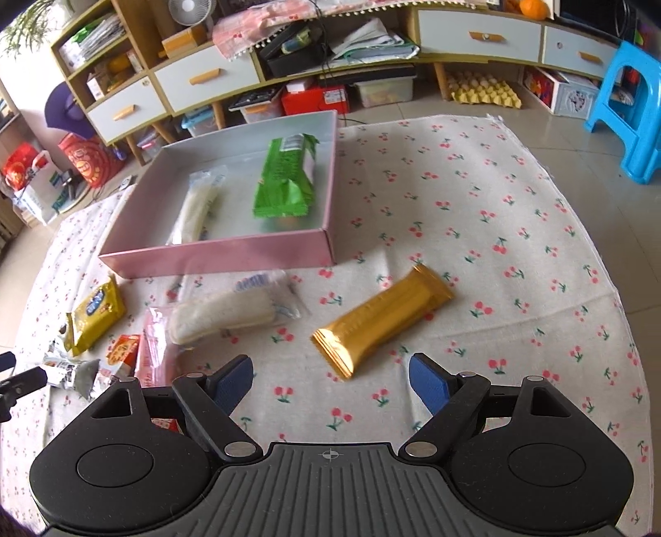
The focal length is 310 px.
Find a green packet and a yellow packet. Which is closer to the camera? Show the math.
Green packet: at (285, 191), depth ≈ 26.3 cm
Yellow packet: at (345, 342), depth ≈ 20.5 cm
Compare the depths: 20.5 < 26.3
Answer: yellow packet
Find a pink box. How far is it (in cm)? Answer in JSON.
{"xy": [242, 241], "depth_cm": 22.9}
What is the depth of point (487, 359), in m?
0.188
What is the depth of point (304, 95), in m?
0.912
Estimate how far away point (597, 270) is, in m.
0.186
